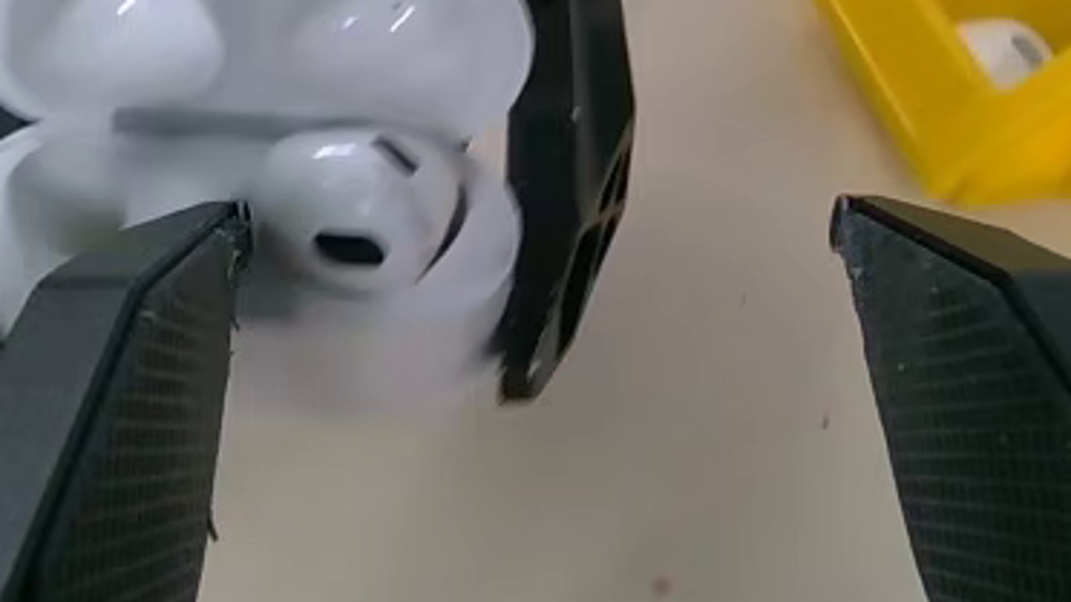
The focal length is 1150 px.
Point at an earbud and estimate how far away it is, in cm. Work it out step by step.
Pixel: (355, 208)
Opposite edges: (254, 210), (462, 210)
Span in pixels = 462 - 254 = 208 px
Physical span ≈ 2.2 cm
Distance from the camera = focal length * physical span / span in pixels = 1150 * 2.2 / 208 = 12.2 cm
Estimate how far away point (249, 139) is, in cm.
12.0
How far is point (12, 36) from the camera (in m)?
0.11
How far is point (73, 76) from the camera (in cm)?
11.3
